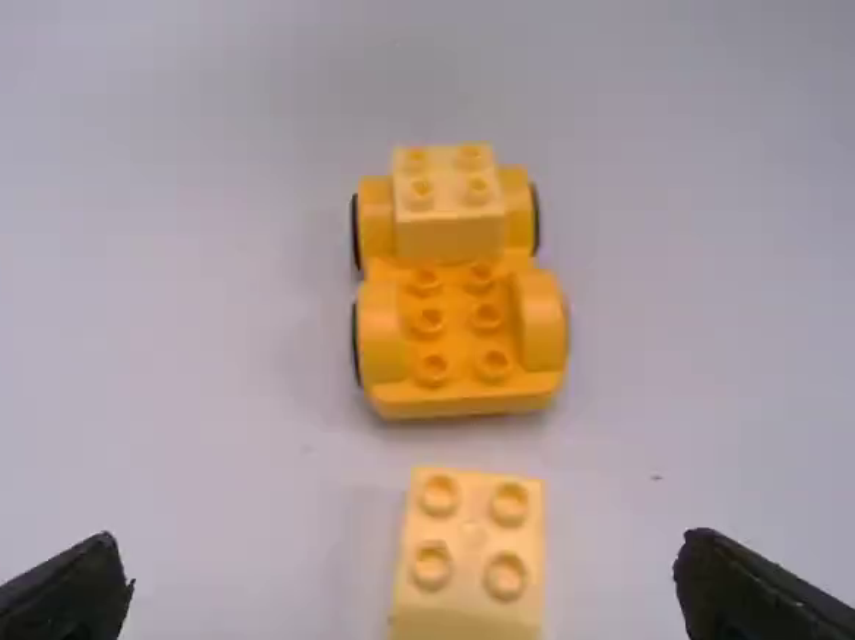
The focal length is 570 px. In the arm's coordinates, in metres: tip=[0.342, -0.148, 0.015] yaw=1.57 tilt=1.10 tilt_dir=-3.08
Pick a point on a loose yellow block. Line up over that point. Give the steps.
Loose yellow block: at (468, 586)
Going straight down, the gripper lands at: (421, 610)
Error right in the picture ~ 0.010 m
Error up in the picture ~ 0.004 m
Picture right, in the arm's axes = (cos(yaw), sin(yaw)) = (cos(1.57), sin(1.57)) = (0.001, 1.000)
Picture up, in the arm's axes = (-sin(yaw), cos(yaw)) = (-1.000, 0.001)
Move = error right * picture right + error up * picture up = 0.010 * (0.001, 1.000) + 0.004 * (-1.000, 0.001) = (-0.004, 0.010) m
New position = tip + move = (0.342, -0.148) + (-0.004, 0.010) = (0.338, -0.138) m
Length of the move = sqrt((-0.004)**2 + 0.010**2) = 0.011 m
Lined up already (within 0.02 m)? 0.011 < 0.02, so yes
